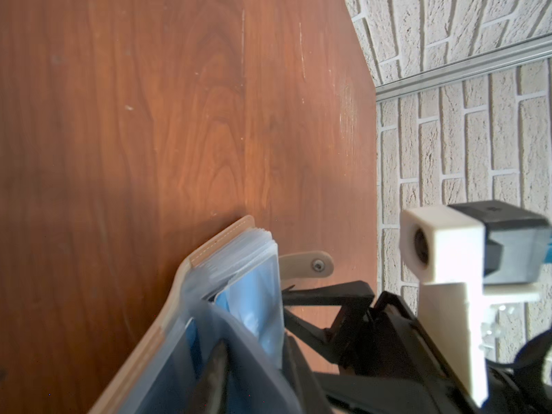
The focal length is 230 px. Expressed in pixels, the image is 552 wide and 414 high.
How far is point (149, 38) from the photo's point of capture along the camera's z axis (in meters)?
0.11

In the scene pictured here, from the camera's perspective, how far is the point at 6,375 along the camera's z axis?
0.07 metres

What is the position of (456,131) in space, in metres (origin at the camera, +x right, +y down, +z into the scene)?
(0.455, -0.178, 0.636)

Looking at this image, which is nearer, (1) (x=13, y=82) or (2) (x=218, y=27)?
(1) (x=13, y=82)

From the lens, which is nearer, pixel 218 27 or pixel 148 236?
pixel 148 236

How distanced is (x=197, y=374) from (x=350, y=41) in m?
0.53

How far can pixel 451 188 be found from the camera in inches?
24.99

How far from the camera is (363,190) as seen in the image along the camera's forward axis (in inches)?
20.74

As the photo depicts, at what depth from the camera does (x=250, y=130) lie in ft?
0.59

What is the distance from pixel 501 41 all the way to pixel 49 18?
805mm

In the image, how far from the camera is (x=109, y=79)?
0.10 metres

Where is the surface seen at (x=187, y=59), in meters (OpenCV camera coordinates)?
(-0.051, -0.078, 0.130)

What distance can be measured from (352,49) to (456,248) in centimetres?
47.3

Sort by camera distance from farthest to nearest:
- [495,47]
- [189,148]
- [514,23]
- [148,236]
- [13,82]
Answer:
[495,47], [514,23], [189,148], [148,236], [13,82]

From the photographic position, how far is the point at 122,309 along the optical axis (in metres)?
0.10

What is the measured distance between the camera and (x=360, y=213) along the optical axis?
19.63 inches

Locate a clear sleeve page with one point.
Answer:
(214, 319)

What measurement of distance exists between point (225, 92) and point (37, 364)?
0.16 meters
